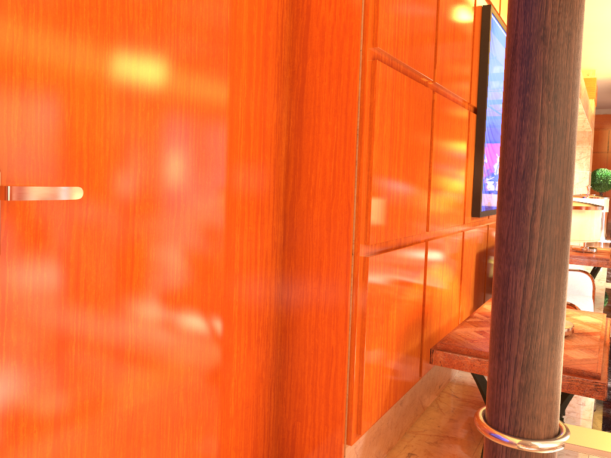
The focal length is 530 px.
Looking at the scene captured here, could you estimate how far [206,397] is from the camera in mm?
1905

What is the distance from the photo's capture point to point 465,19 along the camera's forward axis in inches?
128

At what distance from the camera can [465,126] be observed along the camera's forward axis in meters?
3.41

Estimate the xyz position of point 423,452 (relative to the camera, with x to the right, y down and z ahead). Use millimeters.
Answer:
(595, 1229, 2657)

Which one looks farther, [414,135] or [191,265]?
[414,135]

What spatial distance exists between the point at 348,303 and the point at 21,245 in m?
1.25

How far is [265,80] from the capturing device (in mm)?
2108

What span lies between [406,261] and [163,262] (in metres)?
1.29

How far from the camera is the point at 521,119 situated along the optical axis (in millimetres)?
217

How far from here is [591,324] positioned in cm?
292

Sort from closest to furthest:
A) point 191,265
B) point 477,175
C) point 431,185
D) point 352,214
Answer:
1. point 191,265
2. point 352,214
3. point 431,185
4. point 477,175

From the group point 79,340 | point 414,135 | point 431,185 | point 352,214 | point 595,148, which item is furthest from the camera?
point 595,148

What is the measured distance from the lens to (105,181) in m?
1.47

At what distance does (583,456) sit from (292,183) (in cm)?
204

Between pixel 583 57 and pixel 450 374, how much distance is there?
10156 mm

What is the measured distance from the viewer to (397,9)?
2.28 meters

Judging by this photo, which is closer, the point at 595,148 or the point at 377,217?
the point at 377,217

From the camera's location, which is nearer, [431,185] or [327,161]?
[327,161]

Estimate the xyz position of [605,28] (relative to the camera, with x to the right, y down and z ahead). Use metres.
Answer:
(5.24, -3.14, 9.23)

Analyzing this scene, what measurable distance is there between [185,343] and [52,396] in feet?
1.61

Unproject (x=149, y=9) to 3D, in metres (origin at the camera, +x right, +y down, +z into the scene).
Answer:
(-0.46, -0.59, 1.57)

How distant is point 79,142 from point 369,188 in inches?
45.4

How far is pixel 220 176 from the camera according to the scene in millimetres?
1900
